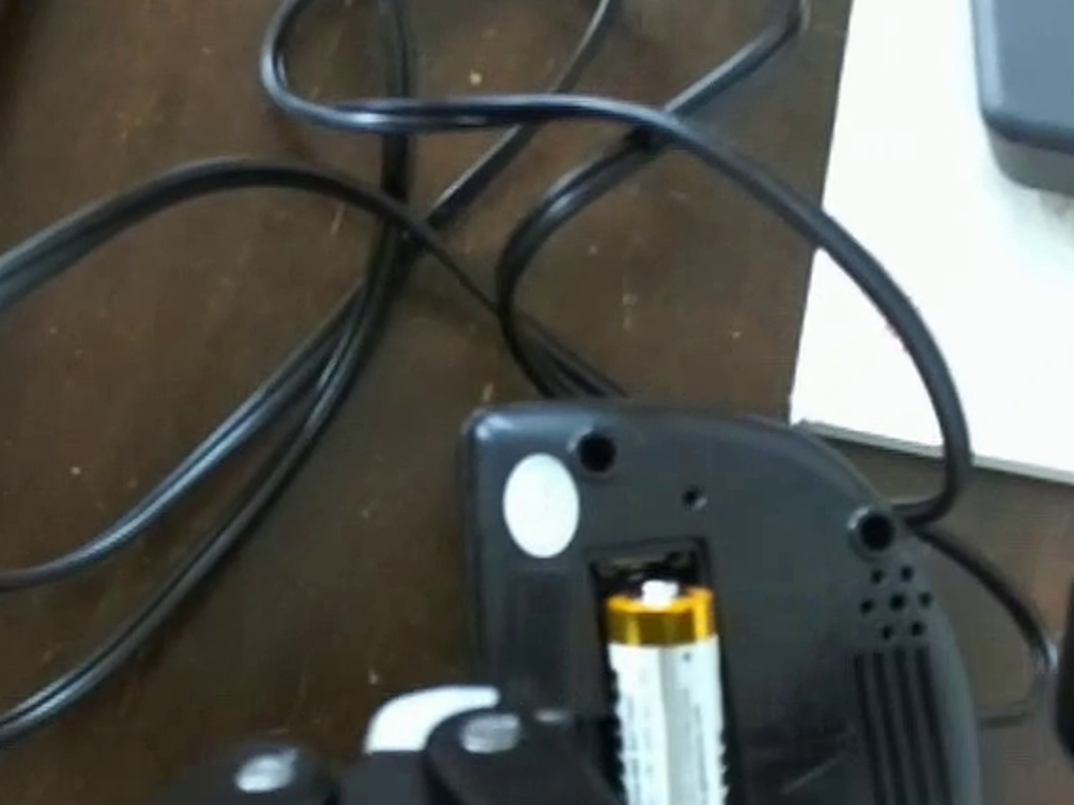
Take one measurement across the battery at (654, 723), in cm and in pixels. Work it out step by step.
Physical size ≈ 1.4 cm
Edge pixels: (617, 727), (723, 717)
Apparent size = √((723 - 617)² + (727 - 717)²) = 106 px
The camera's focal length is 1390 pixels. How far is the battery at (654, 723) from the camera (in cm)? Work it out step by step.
Depth = focal length × physical size / apparent size = 1390 × 1.4 / 106 = 18.4 cm
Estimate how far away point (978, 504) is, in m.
0.231
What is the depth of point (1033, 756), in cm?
22.7
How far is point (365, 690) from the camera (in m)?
0.217
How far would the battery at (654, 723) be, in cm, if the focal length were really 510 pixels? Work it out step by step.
Depth = focal length × physical size / apparent size = 510 × 1.4 / 106 = 6.7 cm
